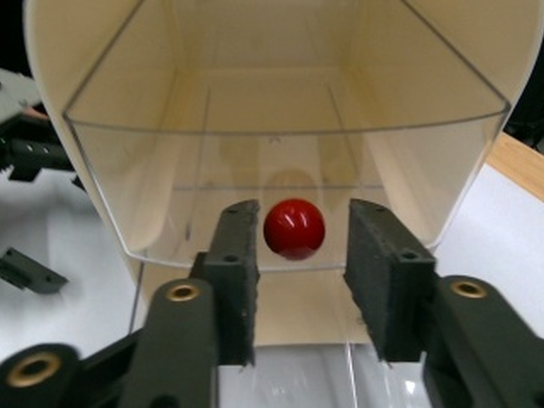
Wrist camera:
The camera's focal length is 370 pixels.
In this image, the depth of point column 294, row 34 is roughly 29.8 centimetres.
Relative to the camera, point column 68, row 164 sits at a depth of 27.6 centimetres.
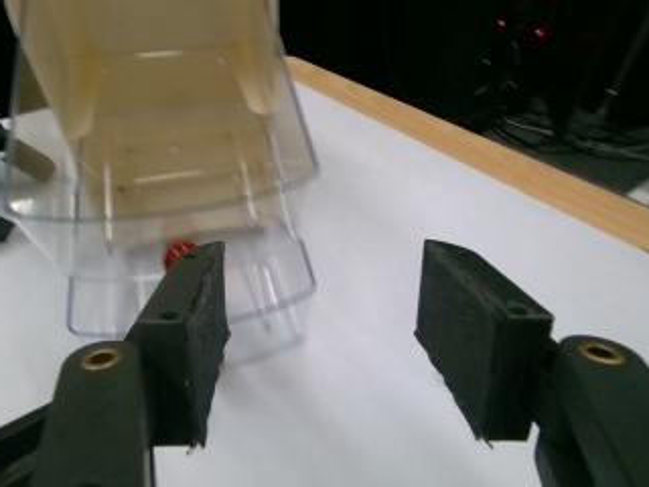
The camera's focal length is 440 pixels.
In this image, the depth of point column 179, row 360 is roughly 6.9 centimetres.
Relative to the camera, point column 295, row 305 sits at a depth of 29.2 centimetres.
